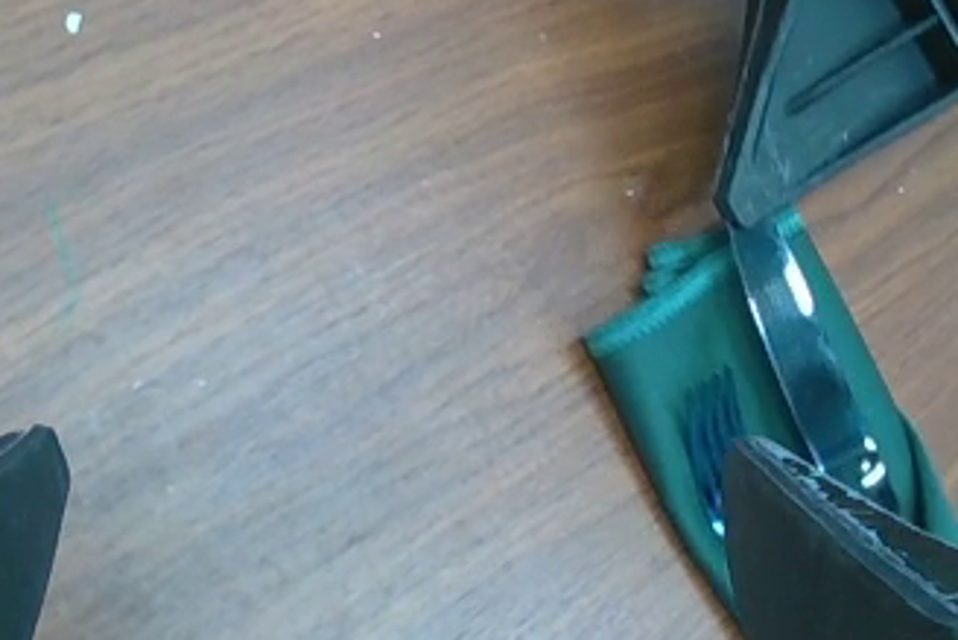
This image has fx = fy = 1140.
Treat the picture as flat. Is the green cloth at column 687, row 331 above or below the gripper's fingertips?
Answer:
above
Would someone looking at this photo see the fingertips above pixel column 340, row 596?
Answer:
yes
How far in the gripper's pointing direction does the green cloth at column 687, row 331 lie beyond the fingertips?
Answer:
135 millimeters
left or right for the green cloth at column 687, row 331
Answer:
right
